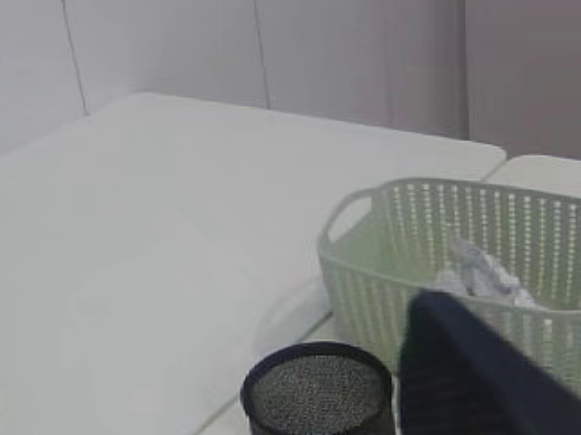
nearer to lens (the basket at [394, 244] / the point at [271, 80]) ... the basket at [394, 244]
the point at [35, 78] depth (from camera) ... 1.190 m
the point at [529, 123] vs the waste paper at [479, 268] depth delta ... 1.488 m
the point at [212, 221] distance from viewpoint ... 0.941 m
